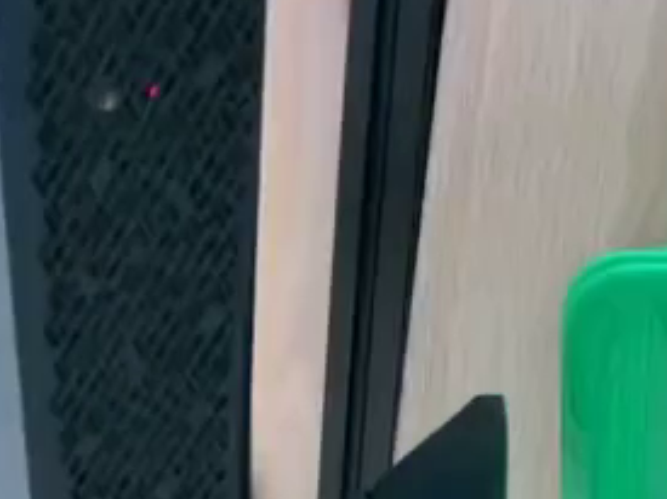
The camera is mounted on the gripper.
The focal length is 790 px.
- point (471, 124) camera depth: 0.16 m
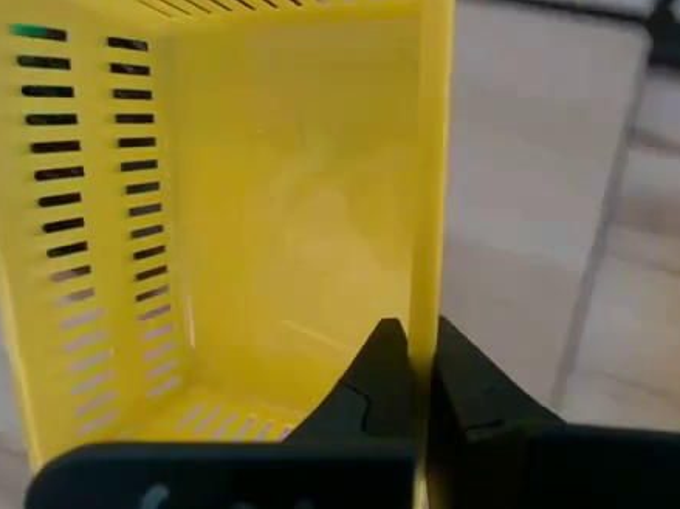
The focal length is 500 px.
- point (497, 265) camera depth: 0.23 m
